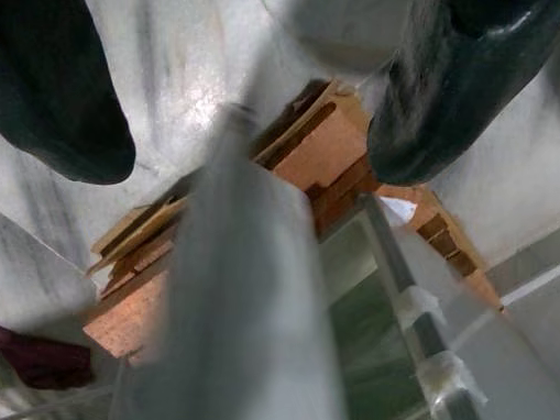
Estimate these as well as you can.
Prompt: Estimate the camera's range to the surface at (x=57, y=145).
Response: About 7.5 cm from the camera.

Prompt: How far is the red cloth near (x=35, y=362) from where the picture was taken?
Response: 97.9 cm, roughly.

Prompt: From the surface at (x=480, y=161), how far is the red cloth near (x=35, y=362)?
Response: Best guess: 101.1 cm.

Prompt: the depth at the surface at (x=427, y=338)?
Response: About 35.3 cm from the camera.

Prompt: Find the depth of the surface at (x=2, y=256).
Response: 87.6 cm.

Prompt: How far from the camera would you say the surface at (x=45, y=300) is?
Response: The camera is 92.2 cm from the surface at (x=45, y=300).

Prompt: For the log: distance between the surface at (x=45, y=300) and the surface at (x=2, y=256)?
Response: approx 12.3 cm

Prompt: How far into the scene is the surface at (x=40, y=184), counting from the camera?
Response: The camera is 81.1 cm from the surface at (x=40, y=184).

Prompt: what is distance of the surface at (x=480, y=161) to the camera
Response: Around 81.0 cm.

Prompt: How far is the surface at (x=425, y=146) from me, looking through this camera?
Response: The depth is 7.5 cm.

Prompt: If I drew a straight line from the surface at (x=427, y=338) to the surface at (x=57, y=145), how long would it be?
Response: I'd say 33.7 cm.

